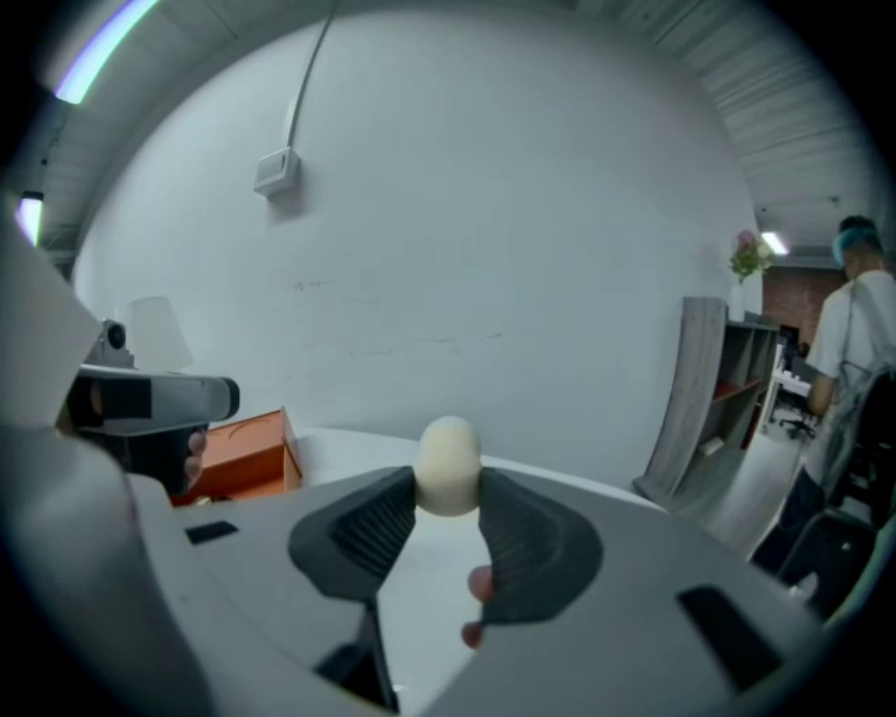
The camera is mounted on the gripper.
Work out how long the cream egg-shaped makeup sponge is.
0.047 m
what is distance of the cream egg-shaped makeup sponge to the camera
0.087 m
